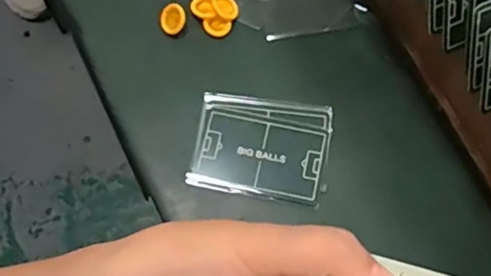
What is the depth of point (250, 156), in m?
0.366
